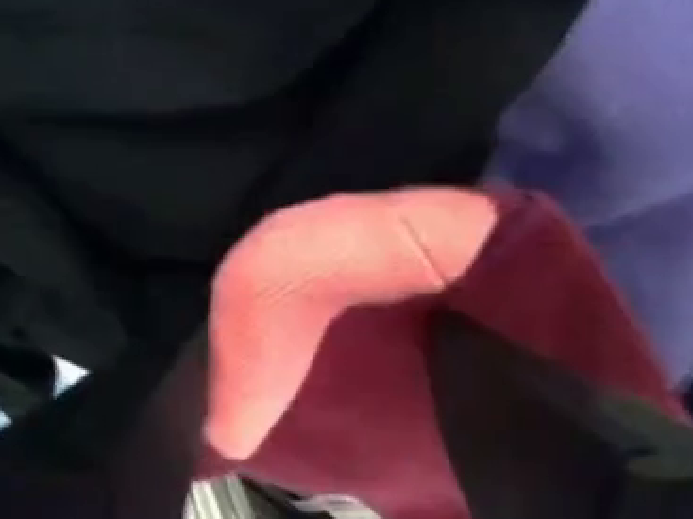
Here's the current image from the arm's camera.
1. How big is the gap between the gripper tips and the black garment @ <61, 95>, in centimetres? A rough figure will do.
The black garment @ <61, 95> is 6 centimetres away.
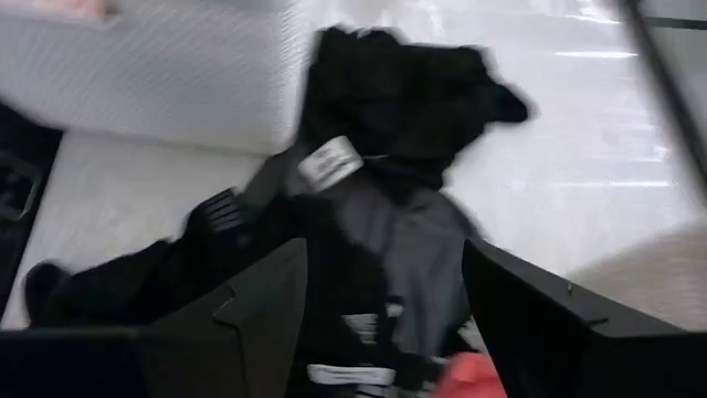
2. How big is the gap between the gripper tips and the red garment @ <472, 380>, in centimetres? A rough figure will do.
The red garment @ <472, 380> is 23 centimetres away.
